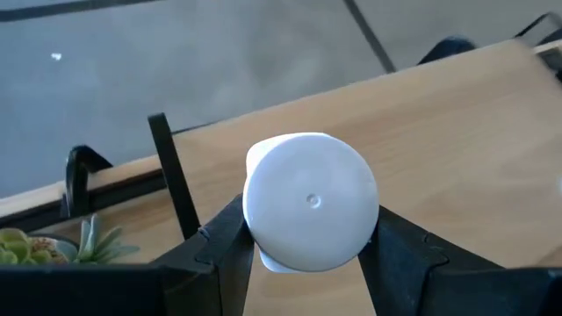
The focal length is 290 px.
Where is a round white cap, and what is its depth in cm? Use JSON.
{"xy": [311, 193], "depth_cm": 8.2}
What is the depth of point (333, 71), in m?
1.481
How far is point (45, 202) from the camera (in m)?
0.304
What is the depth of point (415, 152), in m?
0.239
